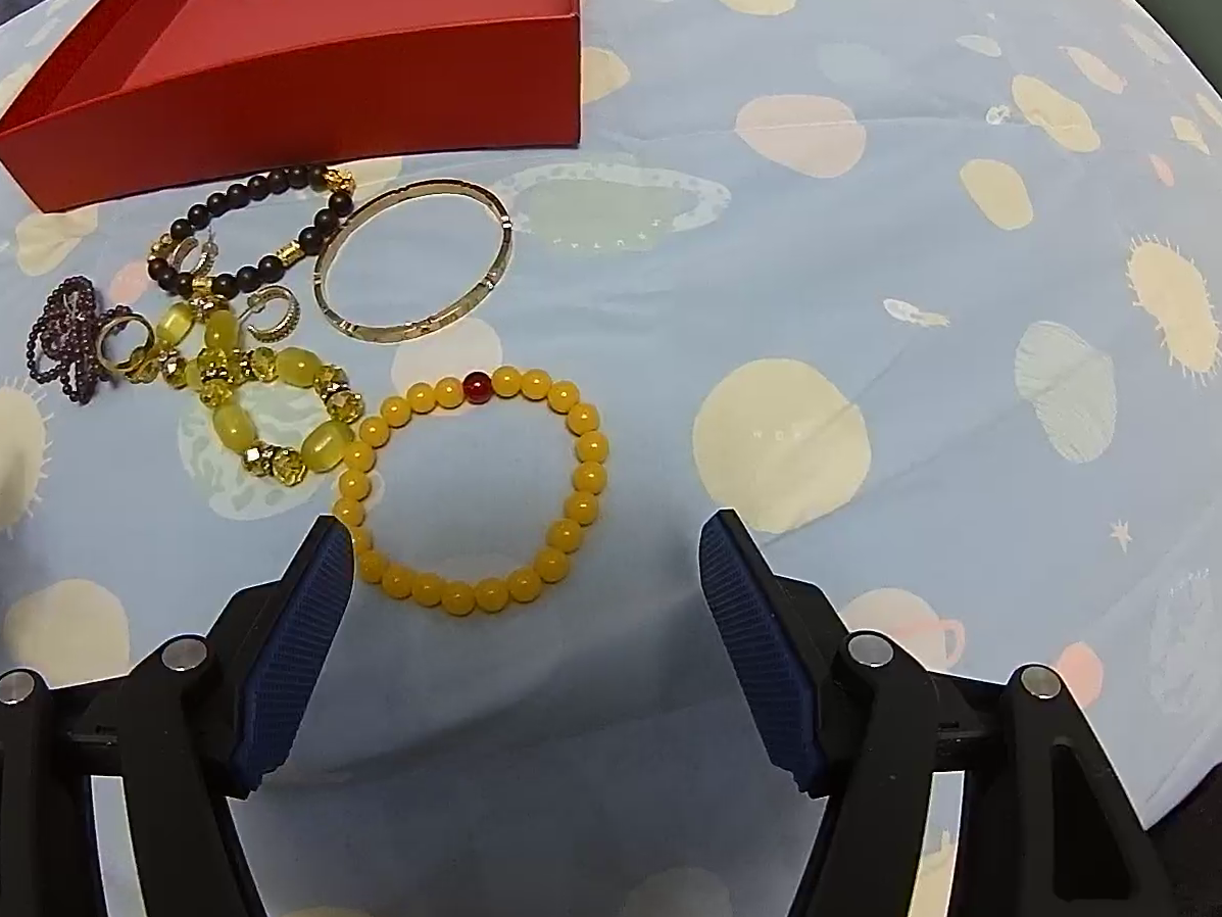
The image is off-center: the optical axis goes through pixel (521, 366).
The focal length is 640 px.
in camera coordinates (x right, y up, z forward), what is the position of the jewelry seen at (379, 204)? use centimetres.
(-4.8, 5.3, 19.5)
